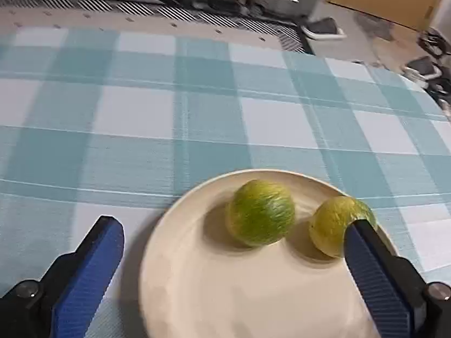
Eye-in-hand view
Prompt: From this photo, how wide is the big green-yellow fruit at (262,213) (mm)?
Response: 53 millimeters

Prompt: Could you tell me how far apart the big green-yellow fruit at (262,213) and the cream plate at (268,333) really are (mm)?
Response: 93 millimeters

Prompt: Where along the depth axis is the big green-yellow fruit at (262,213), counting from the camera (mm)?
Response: 239 millimeters

